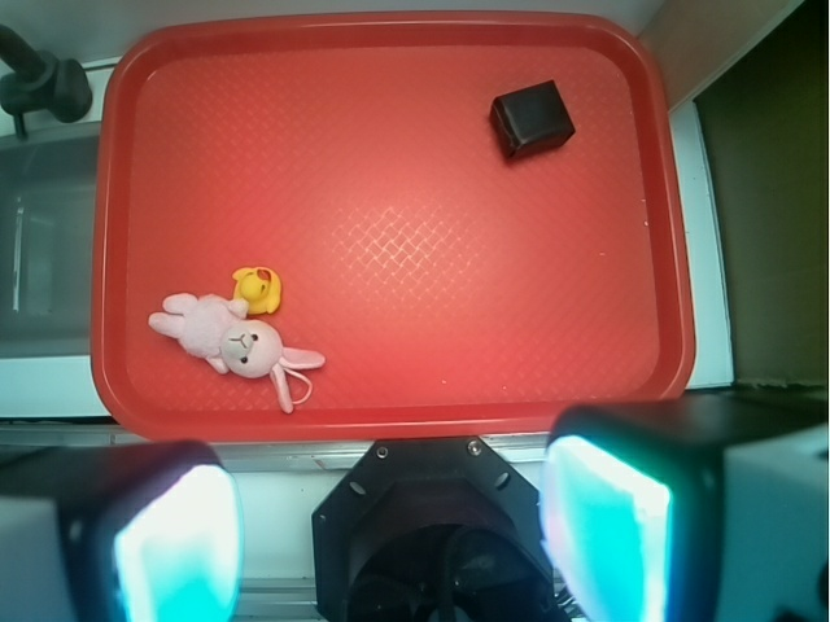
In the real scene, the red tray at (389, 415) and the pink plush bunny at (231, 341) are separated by 11.1 cm, point to point.
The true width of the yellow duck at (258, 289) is 3.0 cm.
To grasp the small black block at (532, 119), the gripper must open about 5.2 cm.
